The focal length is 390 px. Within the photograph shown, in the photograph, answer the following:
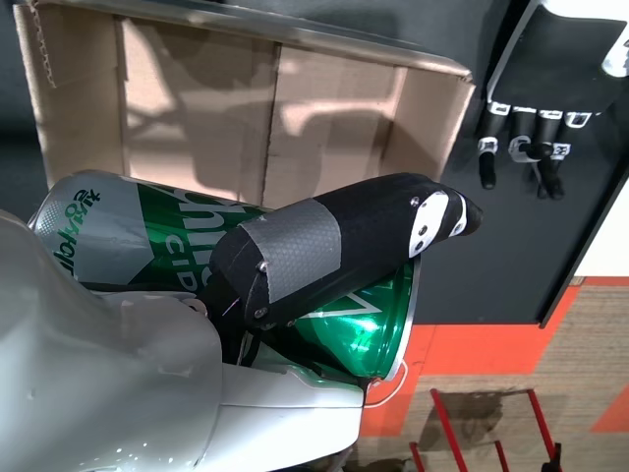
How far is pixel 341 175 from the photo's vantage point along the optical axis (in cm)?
33.0

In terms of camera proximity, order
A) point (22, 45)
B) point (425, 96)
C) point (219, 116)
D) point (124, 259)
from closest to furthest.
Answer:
1. point (124, 259)
2. point (22, 45)
3. point (425, 96)
4. point (219, 116)

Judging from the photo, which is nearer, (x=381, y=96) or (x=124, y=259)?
(x=124, y=259)

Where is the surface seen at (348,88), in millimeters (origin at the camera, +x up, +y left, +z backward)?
(112, -23, -289)

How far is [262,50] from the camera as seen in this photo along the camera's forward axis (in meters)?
0.271

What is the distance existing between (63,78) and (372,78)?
0.199 m

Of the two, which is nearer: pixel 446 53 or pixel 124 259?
pixel 124 259

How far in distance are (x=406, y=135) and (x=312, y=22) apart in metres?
0.101

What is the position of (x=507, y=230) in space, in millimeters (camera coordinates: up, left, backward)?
(8, -185, -374)

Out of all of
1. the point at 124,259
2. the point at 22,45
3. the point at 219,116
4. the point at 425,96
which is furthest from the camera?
the point at 219,116

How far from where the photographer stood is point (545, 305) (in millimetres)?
439

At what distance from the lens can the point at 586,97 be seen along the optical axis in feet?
0.895

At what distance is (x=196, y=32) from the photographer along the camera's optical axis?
26.3cm

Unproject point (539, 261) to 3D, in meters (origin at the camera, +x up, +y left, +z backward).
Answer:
(-0.023, -0.230, -0.399)

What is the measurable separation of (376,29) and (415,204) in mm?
202

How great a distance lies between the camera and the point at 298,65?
10.93 inches

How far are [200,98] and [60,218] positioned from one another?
0.194m

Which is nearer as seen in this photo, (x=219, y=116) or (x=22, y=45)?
(x=22, y=45)

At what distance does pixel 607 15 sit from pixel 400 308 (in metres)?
0.239

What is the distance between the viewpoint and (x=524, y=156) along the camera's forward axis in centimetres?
30.2

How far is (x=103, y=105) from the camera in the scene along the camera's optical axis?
0.869 ft

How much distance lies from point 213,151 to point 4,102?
0.505 feet

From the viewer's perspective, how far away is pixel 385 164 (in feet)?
1.044
